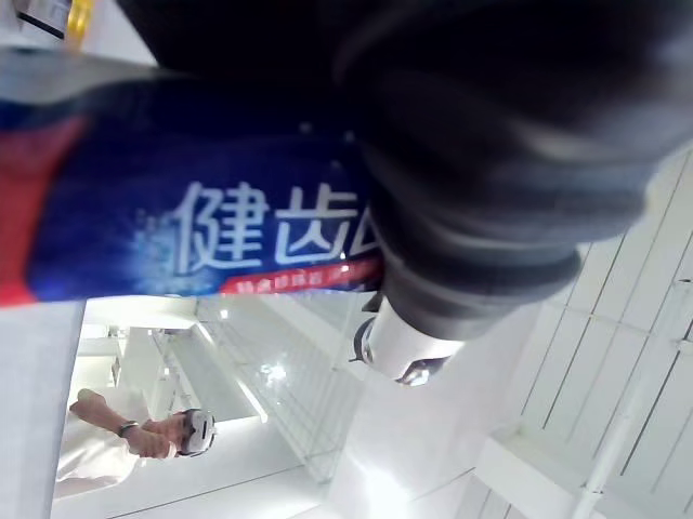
Of the point at x=50, y=483 and the point at x=86, y=164, which sits deeper in the scene? Return JSON. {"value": "point at x=50, y=483"}
Please compute the straight-line distance between the point at x=140, y=238 and the point at x=59, y=109. Use cm. A rough figure will do. Return JSON. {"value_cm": 4}
Estimate depth: the point at x=592, y=88. Use cm. A rough figure will do. Return JSON. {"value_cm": 8}
Which is nearer to the camera, would you say: the point at x=51, y=42 or the point at x=140, y=238? Return JSON. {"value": "point at x=140, y=238"}
Where along the depth axis is the point at x=26, y=239, counting from the camera? Use cm. A rough figure will do. Return JSON. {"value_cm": 9}
